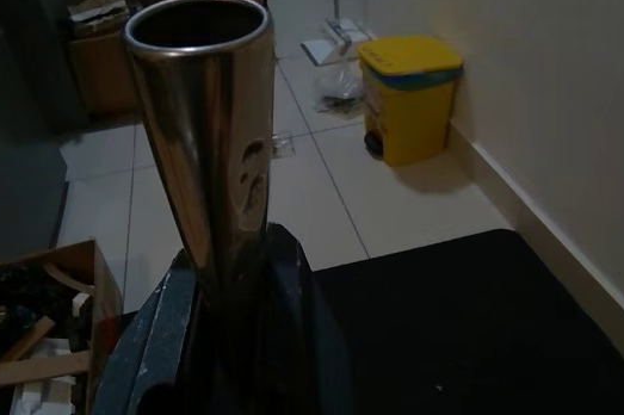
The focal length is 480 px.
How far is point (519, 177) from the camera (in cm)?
103.0
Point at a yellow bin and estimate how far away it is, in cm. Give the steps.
Pixel: (394, 84)
Opposite edges: (366, 103), (452, 95)
Size in pixels = √((452 − 366)² + (103 − 95)²) = 86 px
Real size ≈ 21.4 cm
Distance from the camera = focal length × real size ÷ size in pixels = 480 × 21.4 ÷ 86 = 119.4 cm
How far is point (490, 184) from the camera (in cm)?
113.0
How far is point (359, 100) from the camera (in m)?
1.533
